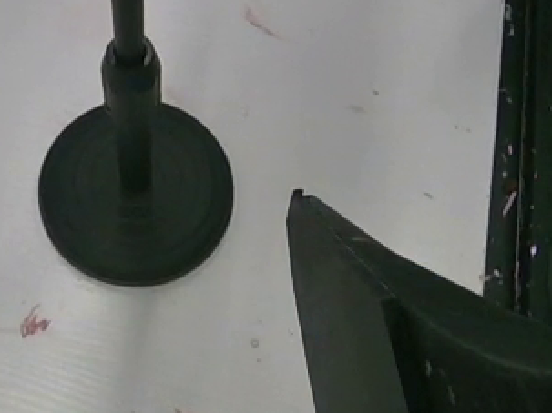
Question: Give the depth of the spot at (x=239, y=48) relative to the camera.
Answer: roughly 449 mm

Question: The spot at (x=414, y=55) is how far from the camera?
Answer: roughly 469 mm

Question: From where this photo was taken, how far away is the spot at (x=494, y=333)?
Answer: roughly 84 mm

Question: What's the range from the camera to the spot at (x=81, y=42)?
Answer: roughly 430 mm

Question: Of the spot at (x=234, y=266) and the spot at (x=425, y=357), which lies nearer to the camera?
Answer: the spot at (x=425, y=357)

